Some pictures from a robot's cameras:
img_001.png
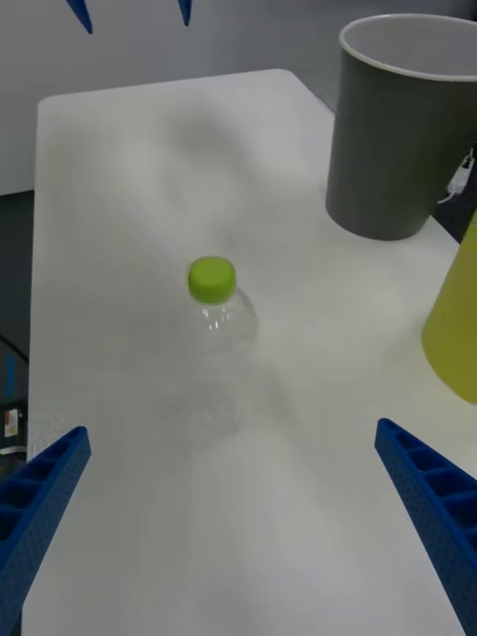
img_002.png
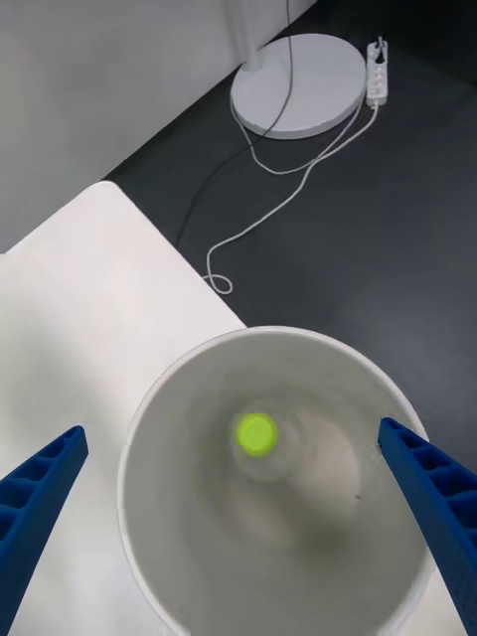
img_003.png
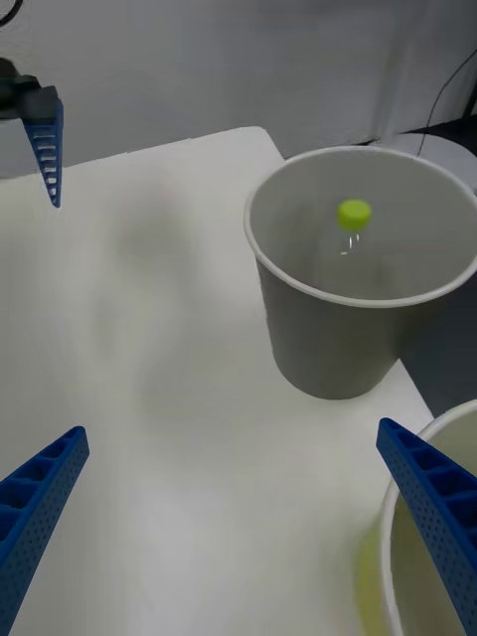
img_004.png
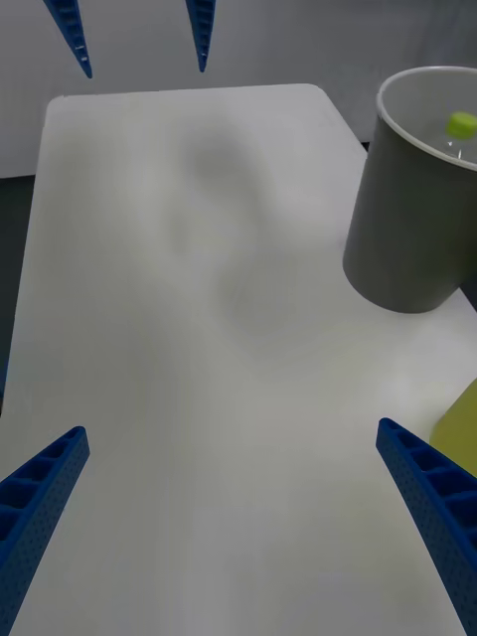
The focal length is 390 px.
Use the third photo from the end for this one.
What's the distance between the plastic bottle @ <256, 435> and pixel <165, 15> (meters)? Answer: 1.697 m
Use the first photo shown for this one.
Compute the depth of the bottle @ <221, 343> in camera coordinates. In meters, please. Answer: I'd say 0.271 m.
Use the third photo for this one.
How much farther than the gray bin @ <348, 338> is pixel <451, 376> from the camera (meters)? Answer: 0.942 m, approximately.
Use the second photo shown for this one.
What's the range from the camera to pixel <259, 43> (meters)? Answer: It's roughly 1.814 m from the lens.
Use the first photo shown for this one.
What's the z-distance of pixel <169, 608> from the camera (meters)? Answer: It's roughly 0.301 m from the lens.
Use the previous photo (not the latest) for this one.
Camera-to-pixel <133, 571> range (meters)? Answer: About 0.398 m.
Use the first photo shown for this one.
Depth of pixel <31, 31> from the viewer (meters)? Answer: It's roughly 1.413 m from the lens.
